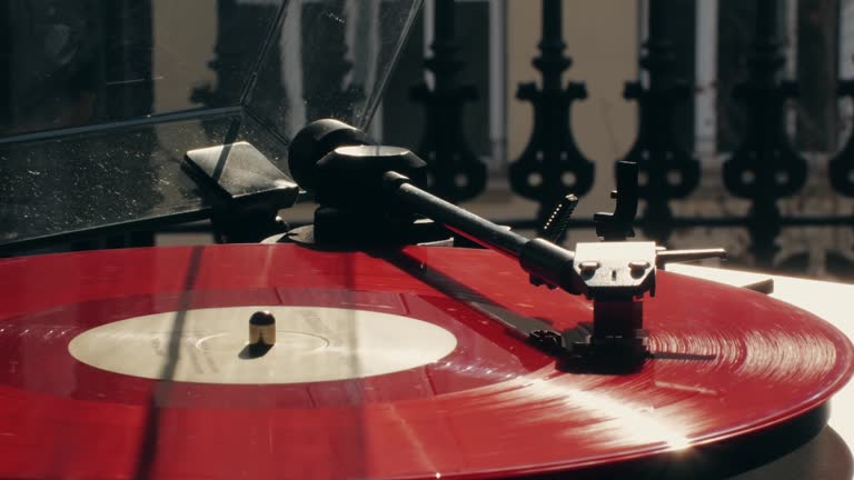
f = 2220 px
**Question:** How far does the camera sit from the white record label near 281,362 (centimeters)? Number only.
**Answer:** 55.8

